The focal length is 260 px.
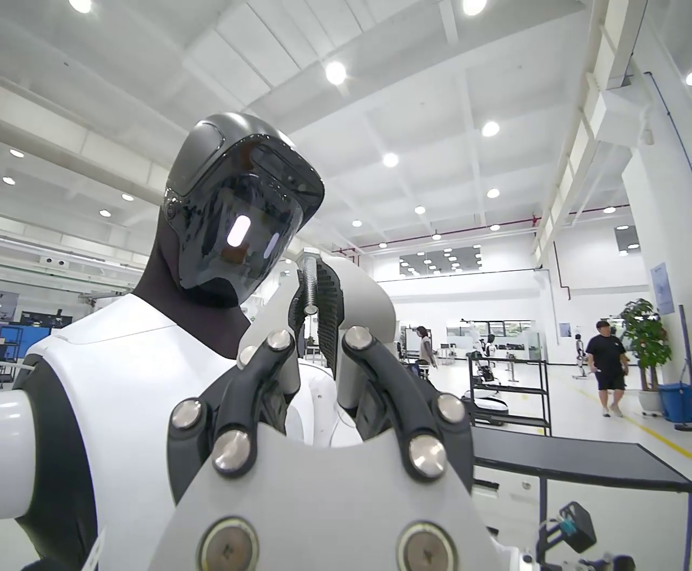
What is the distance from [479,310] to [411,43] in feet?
18.35

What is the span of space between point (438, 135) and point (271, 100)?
2.64 meters

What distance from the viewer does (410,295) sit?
711.6 centimetres

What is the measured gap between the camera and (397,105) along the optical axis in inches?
143.01

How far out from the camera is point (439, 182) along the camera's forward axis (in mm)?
5073

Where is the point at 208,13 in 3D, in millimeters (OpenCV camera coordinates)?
(-1302, -2819, 2574)

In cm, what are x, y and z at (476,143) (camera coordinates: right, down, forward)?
(241.8, -224.3, 416.0)

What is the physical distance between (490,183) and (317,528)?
6.22m

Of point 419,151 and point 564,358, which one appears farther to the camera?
point 564,358

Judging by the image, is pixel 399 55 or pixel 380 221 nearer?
pixel 399 55

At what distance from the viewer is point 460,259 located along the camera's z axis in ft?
22.64

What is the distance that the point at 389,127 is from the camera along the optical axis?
3971mm

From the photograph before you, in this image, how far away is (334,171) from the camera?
4759 millimetres

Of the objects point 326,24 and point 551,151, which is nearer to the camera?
point 326,24

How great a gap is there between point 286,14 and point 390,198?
355.0 cm

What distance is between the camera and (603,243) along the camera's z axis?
533.7 centimetres

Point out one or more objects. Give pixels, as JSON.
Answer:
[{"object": "short ribbed metal pin", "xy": [310, 281]}]

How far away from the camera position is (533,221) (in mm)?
5999
